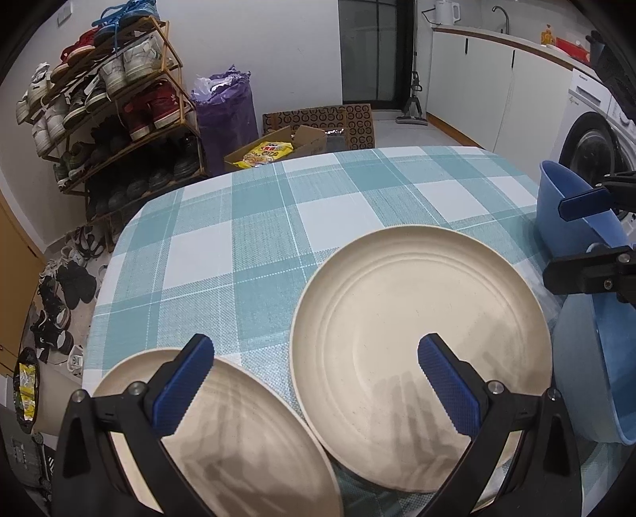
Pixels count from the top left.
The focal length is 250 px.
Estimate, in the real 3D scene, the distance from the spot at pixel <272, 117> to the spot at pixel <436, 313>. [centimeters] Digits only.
100.2
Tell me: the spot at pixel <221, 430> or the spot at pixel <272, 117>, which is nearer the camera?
spot at pixel <221, 430>
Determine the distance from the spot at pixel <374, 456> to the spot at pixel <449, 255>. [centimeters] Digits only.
16.8
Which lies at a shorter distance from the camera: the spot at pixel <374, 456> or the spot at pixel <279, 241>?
spot at pixel <374, 456>
